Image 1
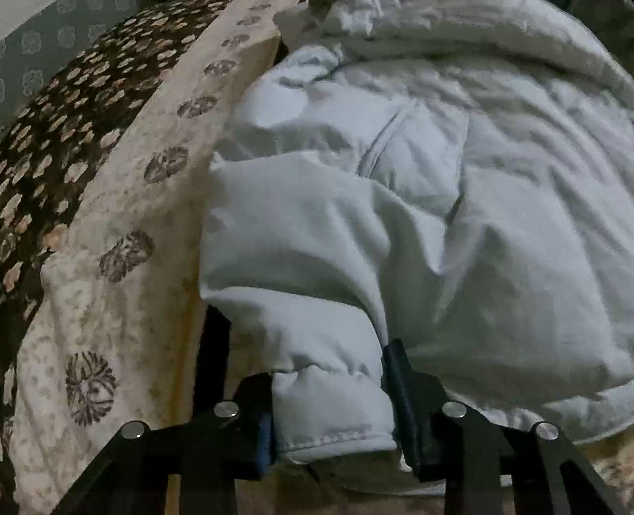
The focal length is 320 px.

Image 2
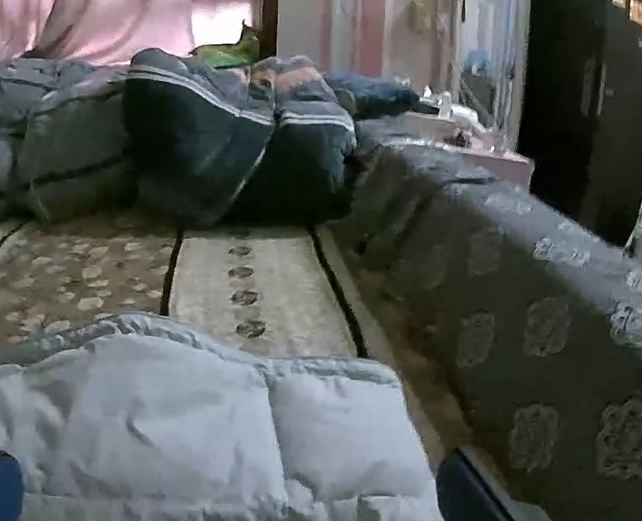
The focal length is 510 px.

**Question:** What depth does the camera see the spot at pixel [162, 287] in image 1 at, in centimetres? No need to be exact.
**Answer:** 18 centimeters

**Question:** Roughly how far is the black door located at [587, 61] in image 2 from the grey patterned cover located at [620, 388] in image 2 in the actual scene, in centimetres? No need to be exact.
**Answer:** 218 centimeters

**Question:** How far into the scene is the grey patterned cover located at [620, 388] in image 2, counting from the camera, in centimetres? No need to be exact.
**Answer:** 40 centimeters

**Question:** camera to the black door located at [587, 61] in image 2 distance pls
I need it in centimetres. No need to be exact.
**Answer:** 202 centimeters

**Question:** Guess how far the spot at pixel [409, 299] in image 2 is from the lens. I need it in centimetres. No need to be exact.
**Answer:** 84 centimeters

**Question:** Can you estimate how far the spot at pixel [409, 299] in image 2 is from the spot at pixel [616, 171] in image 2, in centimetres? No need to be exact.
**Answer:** 264 centimeters

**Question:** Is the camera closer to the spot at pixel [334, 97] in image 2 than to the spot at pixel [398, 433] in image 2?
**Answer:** no

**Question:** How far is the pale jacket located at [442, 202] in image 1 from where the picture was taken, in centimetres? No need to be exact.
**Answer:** 14 centimeters

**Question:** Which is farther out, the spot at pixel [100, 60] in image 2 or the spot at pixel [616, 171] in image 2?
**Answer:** the spot at pixel [616, 171] in image 2

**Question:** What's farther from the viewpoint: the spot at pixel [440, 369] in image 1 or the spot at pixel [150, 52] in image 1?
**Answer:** the spot at pixel [150, 52] in image 1

